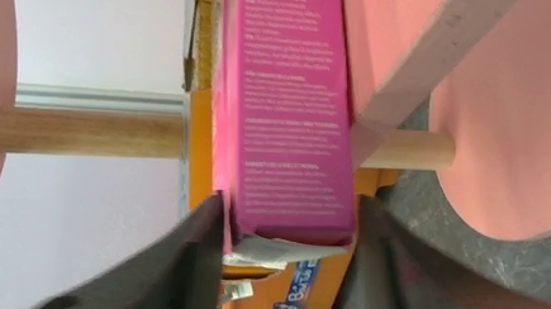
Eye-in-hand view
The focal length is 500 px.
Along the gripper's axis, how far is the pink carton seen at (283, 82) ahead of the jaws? 2.2 centimeters.
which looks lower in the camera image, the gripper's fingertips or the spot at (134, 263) The spot at (134, 263).
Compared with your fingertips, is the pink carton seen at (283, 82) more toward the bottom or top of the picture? Top.
